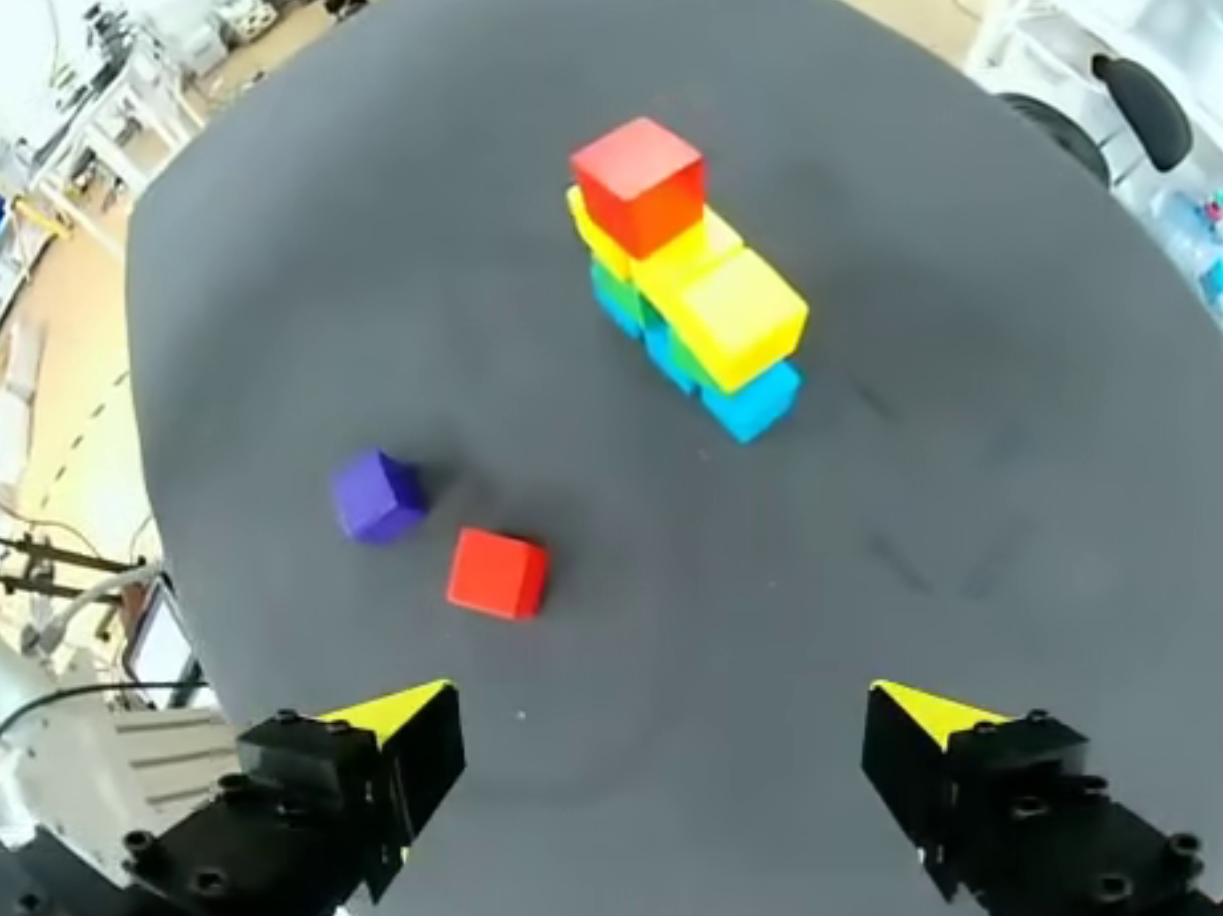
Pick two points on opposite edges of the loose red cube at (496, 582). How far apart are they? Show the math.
Real size ≈ 3.1 cm
Opposite edges: (490, 613), (507, 535)
Apparent size = √((507 − 490)² + (613 − 535)²) = 80 px
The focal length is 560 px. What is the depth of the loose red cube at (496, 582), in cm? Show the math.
Depth = focal length × real size / apparent size = 560 × 3.1 / 80 = 21.7 cm
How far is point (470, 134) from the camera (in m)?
0.304
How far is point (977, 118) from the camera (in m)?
0.297
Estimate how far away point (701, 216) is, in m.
0.172
